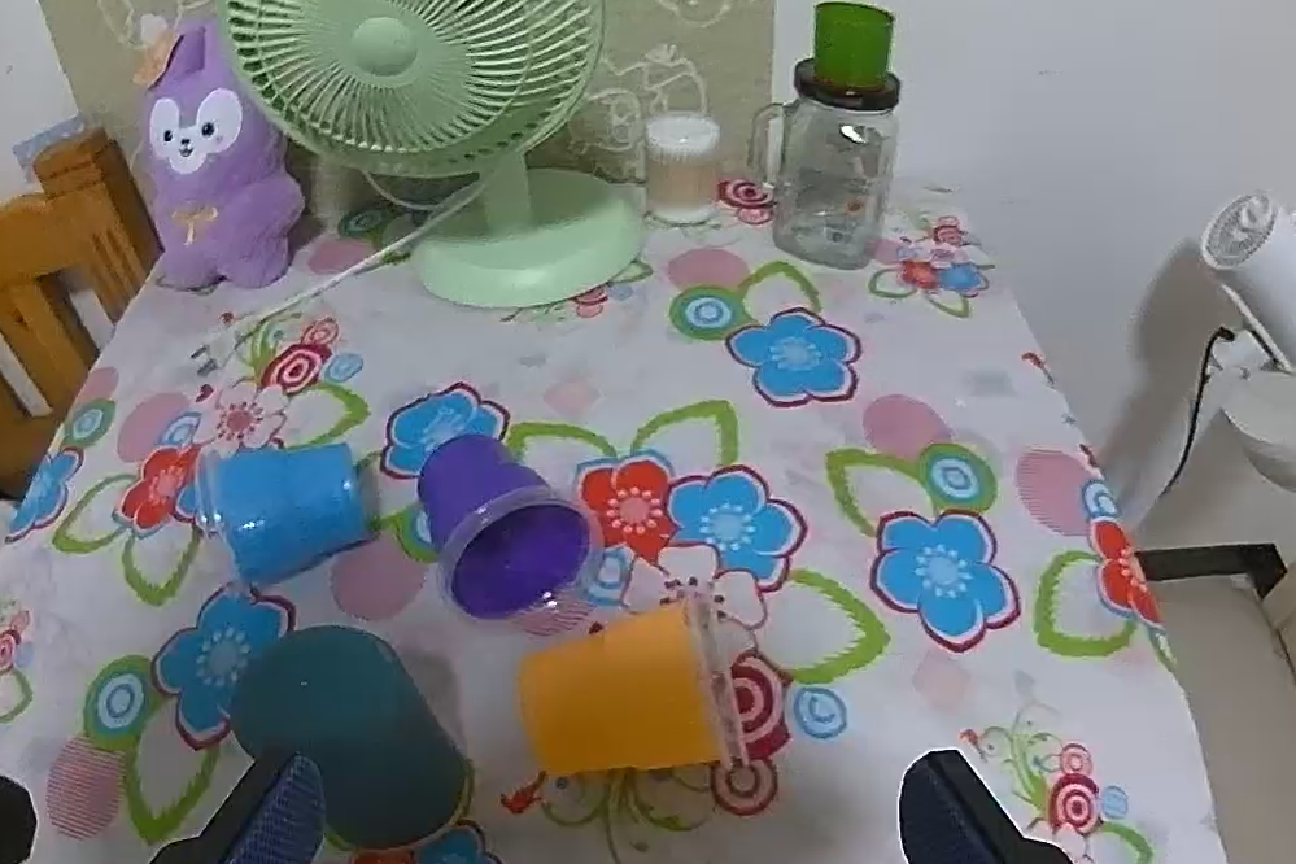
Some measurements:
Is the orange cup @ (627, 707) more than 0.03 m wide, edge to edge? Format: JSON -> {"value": true}
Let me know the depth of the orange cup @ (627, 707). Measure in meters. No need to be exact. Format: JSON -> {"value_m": 0.30}
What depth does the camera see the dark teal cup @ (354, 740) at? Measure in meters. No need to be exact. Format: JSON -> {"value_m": 0.25}
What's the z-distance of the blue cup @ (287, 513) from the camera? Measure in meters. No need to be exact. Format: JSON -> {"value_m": 0.37}
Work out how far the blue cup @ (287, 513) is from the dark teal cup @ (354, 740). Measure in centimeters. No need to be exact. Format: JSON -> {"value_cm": 16}
